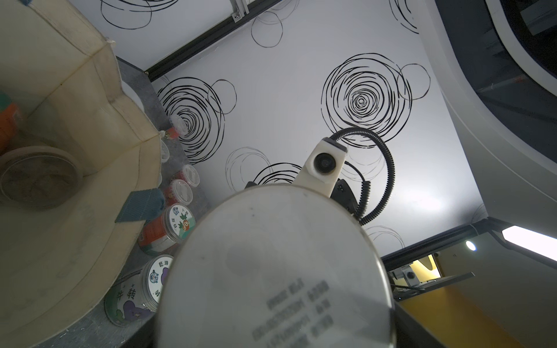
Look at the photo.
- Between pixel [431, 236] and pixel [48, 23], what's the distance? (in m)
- 1.051 meters
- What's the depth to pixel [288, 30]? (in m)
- 0.683 meters
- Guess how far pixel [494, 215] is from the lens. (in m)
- 0.684 meters
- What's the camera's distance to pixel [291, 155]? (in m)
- 0.748 meters
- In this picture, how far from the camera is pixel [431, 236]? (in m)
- 0.736 meters
